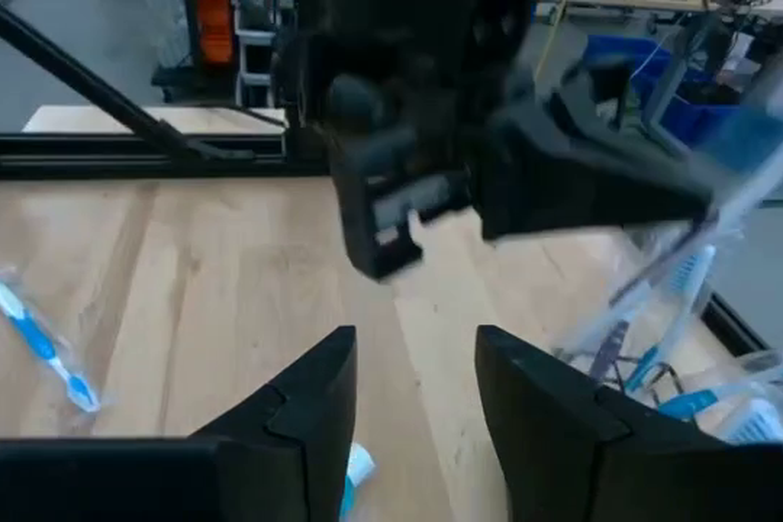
<question>Suppose the toothbrush at (80, 392) was the goal and the gripper had been traveling to the right as the camera sees it. Has it stopped short or overshot?</question>
<answer>overshot</answer>
<question>In standard pixel coordinates, does the white cap at (360, 470) have a smaller x-coordinate than the toothbrush at (80, 392)?</question>
<answer>no</answer>
